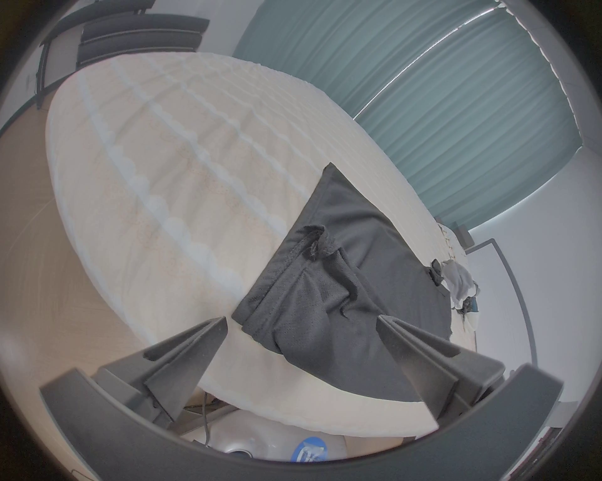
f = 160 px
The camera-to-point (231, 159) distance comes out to 17 cm.
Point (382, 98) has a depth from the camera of 103 cm.
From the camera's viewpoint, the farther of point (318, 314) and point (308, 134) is point (308, 134).
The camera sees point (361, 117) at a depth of 120 cm.
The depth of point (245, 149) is 19 cm.
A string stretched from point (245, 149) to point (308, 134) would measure 20 cm.
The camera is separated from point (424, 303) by 30 cm.
